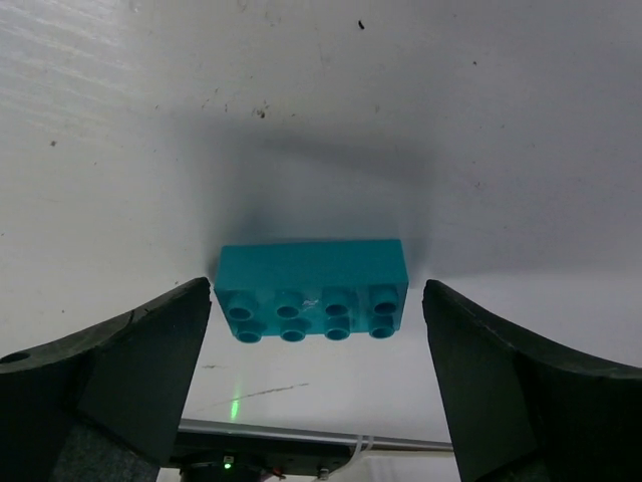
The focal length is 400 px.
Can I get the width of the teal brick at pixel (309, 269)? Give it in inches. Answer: 1.4 in.
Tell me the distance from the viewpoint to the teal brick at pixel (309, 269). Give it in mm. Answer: 132 mm.
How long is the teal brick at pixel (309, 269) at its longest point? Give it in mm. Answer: 63 mm.
